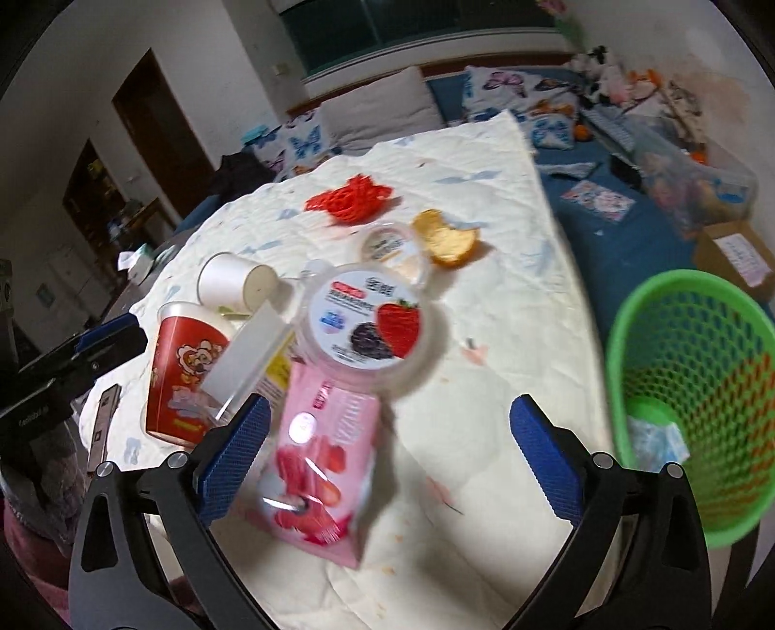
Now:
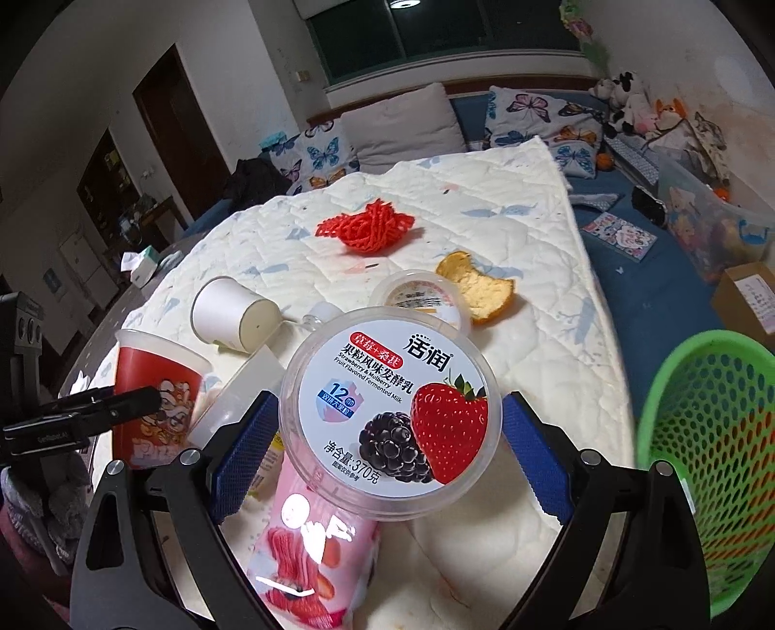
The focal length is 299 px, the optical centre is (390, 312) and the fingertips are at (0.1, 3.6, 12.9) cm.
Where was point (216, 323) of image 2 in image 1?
[222, 291]
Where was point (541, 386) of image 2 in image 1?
[507, 311]
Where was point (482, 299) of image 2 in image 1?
[453, 247]
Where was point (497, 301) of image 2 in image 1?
[464, 247]
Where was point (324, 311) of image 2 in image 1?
[318, 266]
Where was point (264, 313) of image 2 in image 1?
[263, 278]
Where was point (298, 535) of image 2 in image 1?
[305, 449]
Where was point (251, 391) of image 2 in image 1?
[256, 340]
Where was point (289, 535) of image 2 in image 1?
[298, 451]
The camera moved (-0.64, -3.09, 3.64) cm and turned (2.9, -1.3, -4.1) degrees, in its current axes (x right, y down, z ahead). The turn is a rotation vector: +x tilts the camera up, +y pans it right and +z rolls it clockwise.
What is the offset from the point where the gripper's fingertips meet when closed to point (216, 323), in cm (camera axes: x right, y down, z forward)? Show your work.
Same point in image 1: (222, 291)
Lens distortion: too large to triangulate
Estimated depth ≈ 24.4 cm
Right of the camera ≈ -16.1 cm
Down from the camera ≈ 1.0 cm
Offset = (right, down, depth) - fingertips = (-16.1, 1.0, 24.4) - (0.1, 3.6, 12.9) = (-16.2, -2.6, 11.5) cm
Is that point where the fingertips would close? no
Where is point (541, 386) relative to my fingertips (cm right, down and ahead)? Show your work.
Same point in image 1: (507, 311)
Lens distortion: too large to triangulate
Estimated depth ≈ 16.8 cm
Right of the camera ≈ 9.6 cm
Down from the camera ≈ 4.7 cm
Offset = (right, down, depth) - fingertips = (9.6, 4.7, 16.8) - (0.1, 3.6, 12.9) = (9.5, 1.1, 3.9) cm
Is that point where the fingertips would close? no
